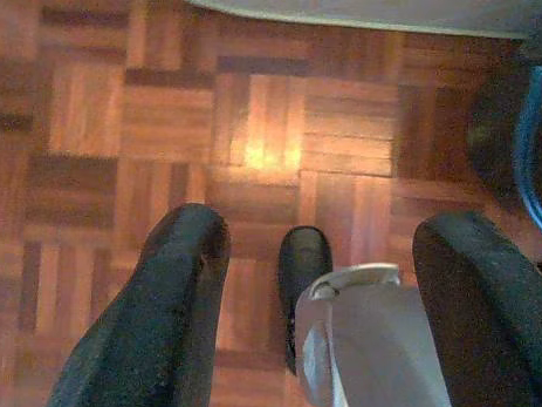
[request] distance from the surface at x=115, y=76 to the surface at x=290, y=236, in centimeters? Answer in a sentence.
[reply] distance from the surface at x=115, y=76 to the surface at x=290, y=236 is roughly 32.3 centimeters
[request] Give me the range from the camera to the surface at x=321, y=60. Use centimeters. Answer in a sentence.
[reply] The surface at x=321, y=60 appears at a camera distance of 62.9 centimeters.
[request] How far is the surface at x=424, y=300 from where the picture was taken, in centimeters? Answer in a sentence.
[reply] The estimated depth of the surface at x=424, y=300 from the camera is 10.2 centimeters.
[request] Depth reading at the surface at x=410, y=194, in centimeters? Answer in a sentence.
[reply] The distance between the lens and the surface at x=410, y=194 is 62.3 centimeters.
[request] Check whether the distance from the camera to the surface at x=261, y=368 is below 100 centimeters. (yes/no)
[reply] yes
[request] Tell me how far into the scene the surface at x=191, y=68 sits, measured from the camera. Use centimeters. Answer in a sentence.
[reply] The surface at x=191, y=68 sits 64.1 centimeters from the camera.
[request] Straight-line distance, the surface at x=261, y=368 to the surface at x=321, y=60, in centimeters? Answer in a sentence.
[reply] Taking depth into account, the surface at x=261, y=368 and the surface at x=321, y=60 are 42.4 centimeters apart.
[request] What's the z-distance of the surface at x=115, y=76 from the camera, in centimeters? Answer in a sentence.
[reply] The surface at x=115, y=76 appears at a camera distance of 64.9 centimeters.
